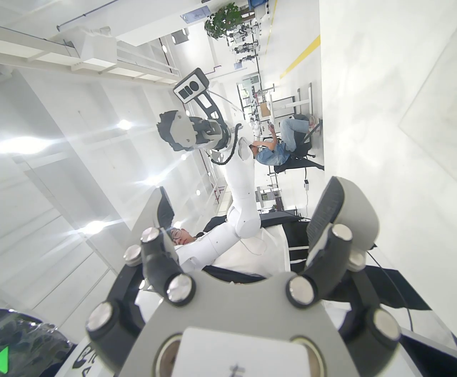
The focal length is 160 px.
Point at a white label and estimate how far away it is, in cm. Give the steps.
Position in the image: (207, 352)
Opposite edges: (178, 352), (307, 352)
Apparent size = 307 - 178 = 129 px
Real size ≈ 3.8 cm
Depth = focal length * real size / apparent size = 160 * 3.8 / 129 = 4.7 cm
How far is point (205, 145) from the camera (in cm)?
30.4
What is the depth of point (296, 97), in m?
3.313
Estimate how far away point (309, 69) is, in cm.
238.0
